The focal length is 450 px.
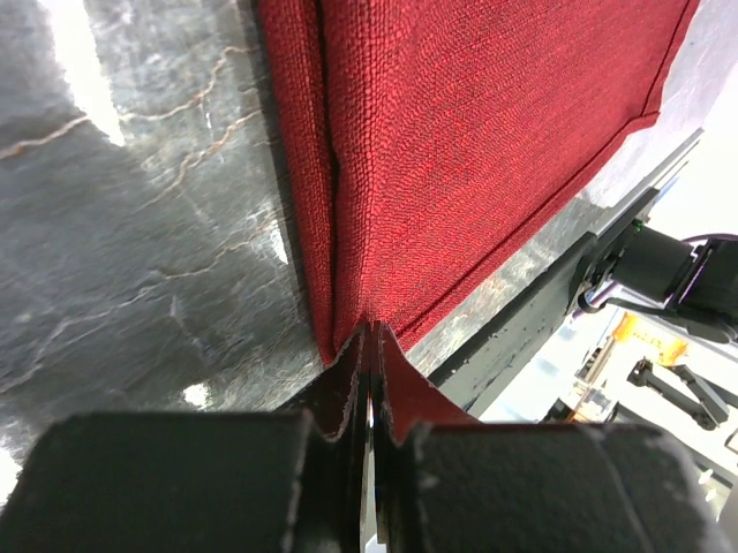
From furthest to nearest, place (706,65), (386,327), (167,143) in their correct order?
(706,65)
(386,327)
(167,143)

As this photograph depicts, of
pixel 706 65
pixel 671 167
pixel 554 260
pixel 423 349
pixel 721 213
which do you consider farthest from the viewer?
pixel 721 213

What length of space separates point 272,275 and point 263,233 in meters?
0.013

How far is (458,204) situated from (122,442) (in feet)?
0.469

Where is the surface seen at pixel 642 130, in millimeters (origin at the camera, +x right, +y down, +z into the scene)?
(198, -109, 331)

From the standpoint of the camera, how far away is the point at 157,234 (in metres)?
0.080

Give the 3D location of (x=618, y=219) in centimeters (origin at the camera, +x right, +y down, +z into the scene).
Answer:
(23.0, -5.6, 42.4)

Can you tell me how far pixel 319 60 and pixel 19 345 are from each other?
0.230 ft

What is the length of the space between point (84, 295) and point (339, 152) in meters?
0.055

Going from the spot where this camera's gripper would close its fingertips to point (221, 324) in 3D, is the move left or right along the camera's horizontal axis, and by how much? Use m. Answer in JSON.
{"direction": "left", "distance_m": 0.033}

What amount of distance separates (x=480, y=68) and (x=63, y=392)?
0.418 feet

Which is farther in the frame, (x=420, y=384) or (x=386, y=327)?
(x=386, y=327)

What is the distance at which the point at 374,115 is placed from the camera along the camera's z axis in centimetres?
9.3

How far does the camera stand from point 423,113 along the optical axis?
119 mm

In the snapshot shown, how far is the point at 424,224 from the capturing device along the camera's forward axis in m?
0.150

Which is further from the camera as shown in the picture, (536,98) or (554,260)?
(554,260)

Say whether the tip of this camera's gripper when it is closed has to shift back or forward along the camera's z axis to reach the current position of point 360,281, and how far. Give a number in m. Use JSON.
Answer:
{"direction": "back", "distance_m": 0.026}

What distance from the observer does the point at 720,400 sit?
48.14 inches

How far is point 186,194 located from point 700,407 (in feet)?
5.103

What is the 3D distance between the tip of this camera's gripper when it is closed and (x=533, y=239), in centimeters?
14.0

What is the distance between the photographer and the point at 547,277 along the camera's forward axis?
1.082 feet

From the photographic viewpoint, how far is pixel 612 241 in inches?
16.26

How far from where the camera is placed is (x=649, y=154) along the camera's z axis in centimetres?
40.1

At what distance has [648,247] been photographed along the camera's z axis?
1.408 ft

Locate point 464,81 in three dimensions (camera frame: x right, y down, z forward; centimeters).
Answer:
(2.5, -5.5, 12.5)

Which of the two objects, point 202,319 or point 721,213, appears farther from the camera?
point 721,213

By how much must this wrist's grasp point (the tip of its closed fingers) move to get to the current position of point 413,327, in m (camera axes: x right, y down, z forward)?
(0.017, 0.001, 0.030)
